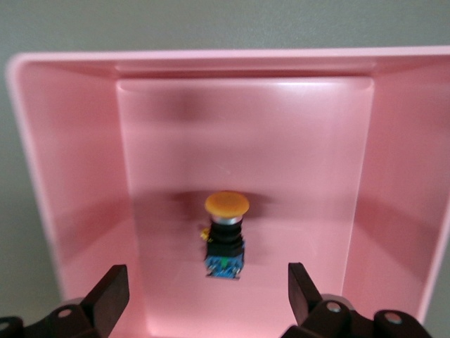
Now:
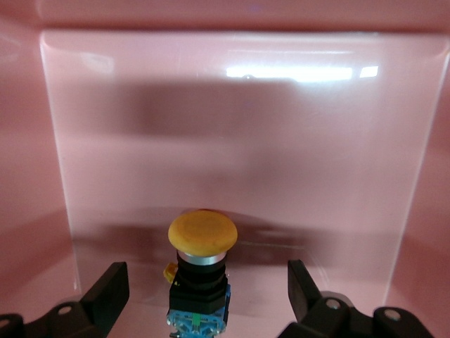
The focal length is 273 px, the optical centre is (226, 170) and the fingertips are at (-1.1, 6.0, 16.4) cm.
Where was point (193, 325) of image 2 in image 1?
[221, 267]
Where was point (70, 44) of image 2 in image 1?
[137, 87]
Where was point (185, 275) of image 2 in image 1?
[216, 232]
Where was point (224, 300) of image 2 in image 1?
[241, 250]
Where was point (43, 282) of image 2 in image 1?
[110, 238]
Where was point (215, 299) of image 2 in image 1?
[236, 247]
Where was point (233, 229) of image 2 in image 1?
[246, 201]
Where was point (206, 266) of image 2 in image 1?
[230, 225]
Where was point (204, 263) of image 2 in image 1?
[229, 223]
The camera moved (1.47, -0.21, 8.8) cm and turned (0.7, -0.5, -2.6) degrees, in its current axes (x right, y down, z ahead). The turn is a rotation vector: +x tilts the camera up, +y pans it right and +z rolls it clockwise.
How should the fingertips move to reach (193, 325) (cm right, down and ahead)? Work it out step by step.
Match in image 1: (221, 267)
Lens distortion: small
With the camera's turn undone = (221, 267) rotated by (-0.7, 0.5, 2.6) degrees = (219, 270)
Disparity in y = 270 - 325 = -55 px
Pixels from centre = 270 - 170 = 100 px
Depth = (focal length * move down - pixels from centre * move ahead) / disparity = (273 * (-0.21) - 100 * 8.8) / (-55) = (-57.33 - 880) / (-55) = -937.33 / (-55) = 17.0 cm
Right of the camera ~ -2.1 cm
Down from the camera ~ 9.8 cm
Offset = (right, down, depth) - fingertips = (-2.1, 9.8, 17.0) - (-1.1, 6.0, 16.4) = (-1.0, 3.8, 0.6) cm
Between the fingers? no
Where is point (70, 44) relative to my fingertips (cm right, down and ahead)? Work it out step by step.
Match in image 1: (137, 87)
Lens distortion: small
With the camera's turn undone = (137, 87) rotated by (-0.7, 0.5, 2.6) degrees = (144, 87)
Disparity in x = 144 - 70 = 74 px
Pixels from centre = 144 - 226 = -82 px
Depth = (focal length * move right - pixels from centre * move ahead) / disparity = (273 * 1.47 - (-82) * 8.8) / 74 = (401.31 - (-721.6)) / 74 = 1122.91 / 74 = 15.2 cm
Right of the camera = (x - centre x) * depth / focal length = (70 - 226) * 15.2 / 273 = -8.7 cm
Down from the camera = (y - centre y) * depth / focal length = (44 - 170) * 15.2 / 273 = -7.0 cm
Offset = (right, down, depth) - fingertips = (-8.7, -7.0, 15.2) - (-1.1, 6.0, 16.4) = (-7.6, -13.0, -1.2) cm
Between the fingers? no
